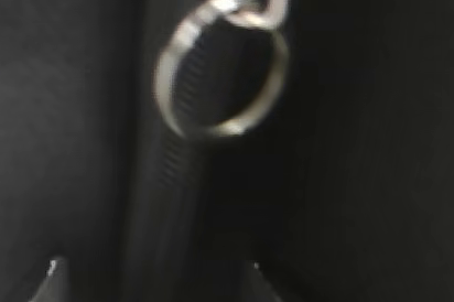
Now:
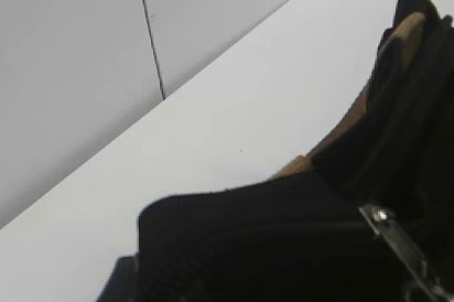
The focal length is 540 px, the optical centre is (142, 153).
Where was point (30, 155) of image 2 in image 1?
out of view
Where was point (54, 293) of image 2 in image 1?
out of view
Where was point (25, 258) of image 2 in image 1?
out of view
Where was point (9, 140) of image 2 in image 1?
out of view
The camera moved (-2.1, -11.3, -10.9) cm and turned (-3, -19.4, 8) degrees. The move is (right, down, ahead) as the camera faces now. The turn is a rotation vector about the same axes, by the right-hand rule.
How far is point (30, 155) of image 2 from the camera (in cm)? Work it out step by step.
In image 1: out of view, so can't triangulate
Depth ~ 48.3 cm
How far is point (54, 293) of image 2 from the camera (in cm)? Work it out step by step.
In image 1: out of view, so can't triangulate
Depth ~ 38.2 cm
